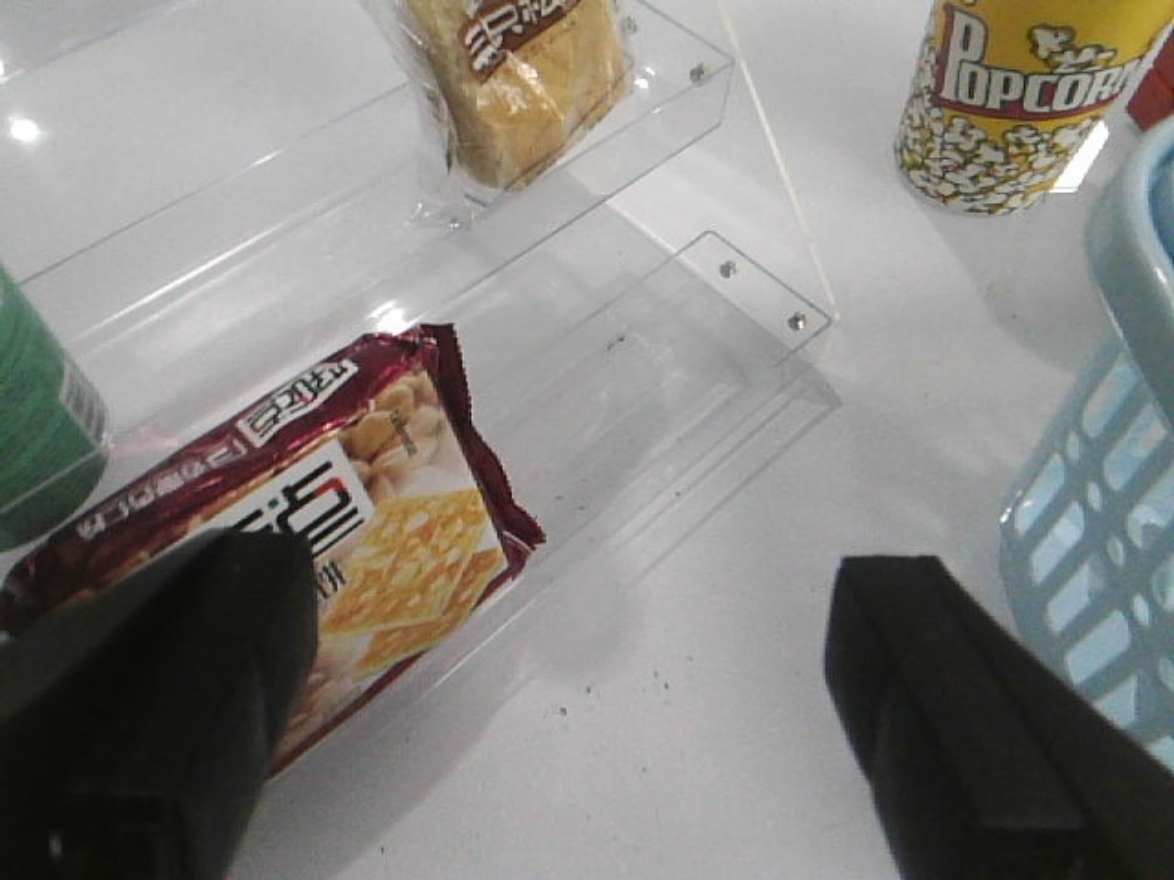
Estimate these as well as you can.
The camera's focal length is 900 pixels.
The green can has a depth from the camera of 258 mm.
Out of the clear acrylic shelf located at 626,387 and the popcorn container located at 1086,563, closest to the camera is the popcorn container.
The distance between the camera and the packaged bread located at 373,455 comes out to 280 mm.
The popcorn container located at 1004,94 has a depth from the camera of 428 mm.
